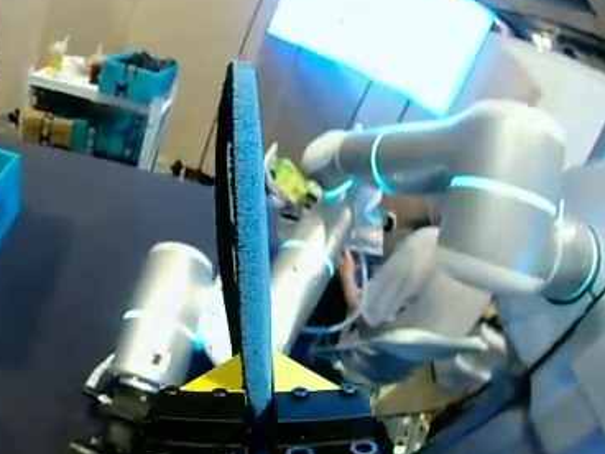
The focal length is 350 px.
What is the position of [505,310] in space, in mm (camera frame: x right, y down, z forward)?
(358, 144, 522)

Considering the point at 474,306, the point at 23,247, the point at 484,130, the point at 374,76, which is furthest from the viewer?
the point at 374,76

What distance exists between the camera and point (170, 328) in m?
0.376

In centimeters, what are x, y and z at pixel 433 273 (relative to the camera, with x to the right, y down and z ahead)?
(35.8, 12.7, 89.7)

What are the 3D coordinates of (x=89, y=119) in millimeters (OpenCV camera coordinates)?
(-1087, -561, 1491)

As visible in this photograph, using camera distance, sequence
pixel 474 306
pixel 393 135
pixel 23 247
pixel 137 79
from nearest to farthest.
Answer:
pixel 393 135
pixel 23 247
pixel 474 306
pixel 137 79

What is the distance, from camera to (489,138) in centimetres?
28.7

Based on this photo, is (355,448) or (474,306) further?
(474,306)

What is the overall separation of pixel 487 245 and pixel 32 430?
58.6 cm

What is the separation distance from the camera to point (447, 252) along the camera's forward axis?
1.035ft

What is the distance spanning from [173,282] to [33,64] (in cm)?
257.5

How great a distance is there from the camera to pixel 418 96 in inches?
62.90

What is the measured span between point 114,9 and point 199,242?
1.955 meters

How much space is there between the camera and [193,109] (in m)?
2.098

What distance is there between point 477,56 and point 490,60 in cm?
87.7

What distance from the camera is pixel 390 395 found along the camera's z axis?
5.345 feet

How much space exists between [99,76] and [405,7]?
1.529 m

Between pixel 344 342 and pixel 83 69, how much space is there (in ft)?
5.887

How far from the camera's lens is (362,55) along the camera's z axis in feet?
5.261

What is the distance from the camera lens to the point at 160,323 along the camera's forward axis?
373 millimetres

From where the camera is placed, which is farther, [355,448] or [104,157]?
[104,157]

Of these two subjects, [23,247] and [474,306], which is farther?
[474,306]

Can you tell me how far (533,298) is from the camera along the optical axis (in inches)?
18.57
